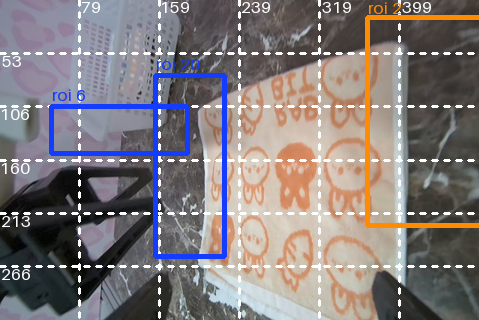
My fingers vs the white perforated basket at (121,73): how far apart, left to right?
Left: 218 mm.
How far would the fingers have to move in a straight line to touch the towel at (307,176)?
127 mm.
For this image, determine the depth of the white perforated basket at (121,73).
311 mm.
